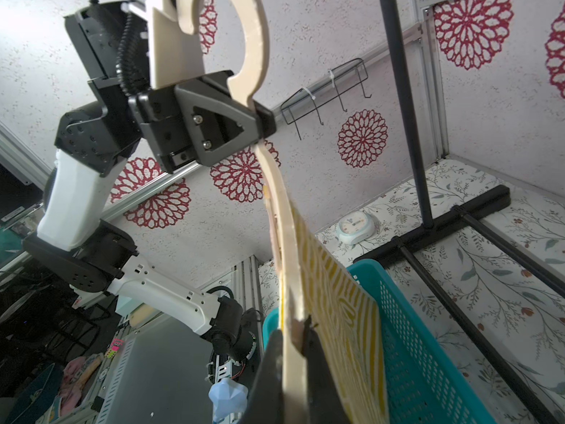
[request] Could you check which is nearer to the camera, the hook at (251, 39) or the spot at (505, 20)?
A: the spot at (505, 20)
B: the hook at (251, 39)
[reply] B
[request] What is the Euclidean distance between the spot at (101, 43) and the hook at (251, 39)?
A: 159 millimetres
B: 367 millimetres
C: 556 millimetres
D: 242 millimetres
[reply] A
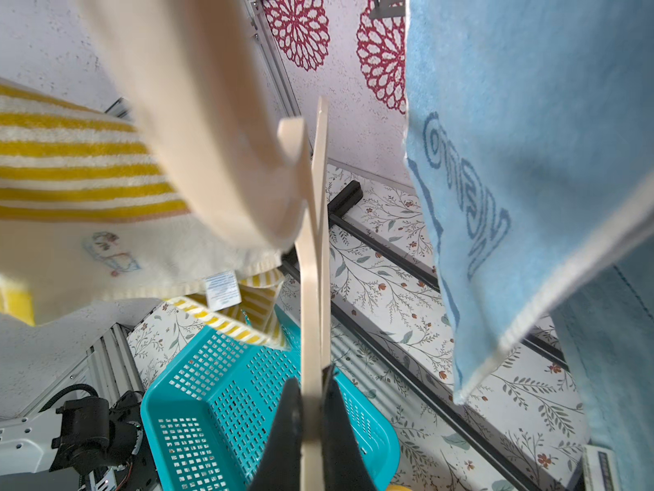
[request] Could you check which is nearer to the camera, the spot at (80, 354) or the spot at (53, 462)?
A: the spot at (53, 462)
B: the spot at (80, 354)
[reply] A
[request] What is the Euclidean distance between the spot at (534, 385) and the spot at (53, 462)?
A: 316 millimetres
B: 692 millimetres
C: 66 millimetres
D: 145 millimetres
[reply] B
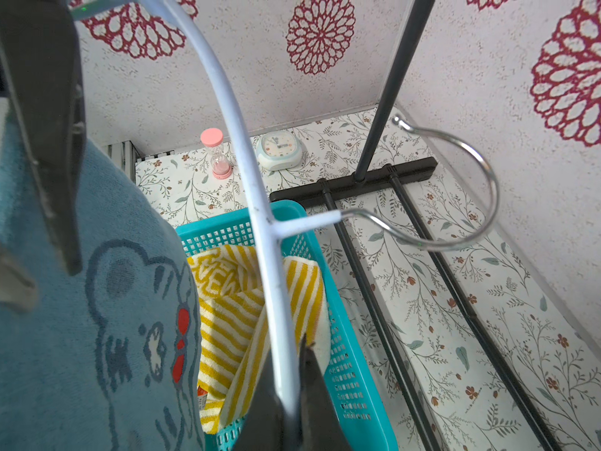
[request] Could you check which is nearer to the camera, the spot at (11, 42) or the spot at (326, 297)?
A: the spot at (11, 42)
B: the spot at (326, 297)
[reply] A
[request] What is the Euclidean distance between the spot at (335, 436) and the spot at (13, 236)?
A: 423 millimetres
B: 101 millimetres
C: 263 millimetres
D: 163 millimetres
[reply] B
